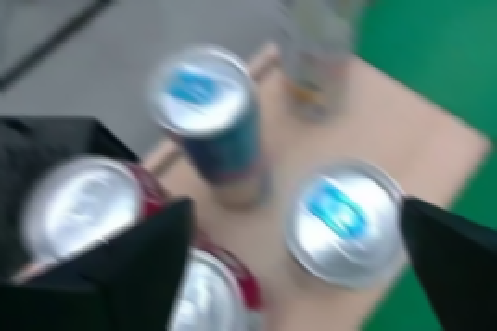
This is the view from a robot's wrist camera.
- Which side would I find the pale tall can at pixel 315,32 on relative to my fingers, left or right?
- right
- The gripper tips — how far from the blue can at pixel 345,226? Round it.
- 0.04 m
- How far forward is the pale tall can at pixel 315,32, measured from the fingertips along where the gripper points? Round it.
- 0.12 m
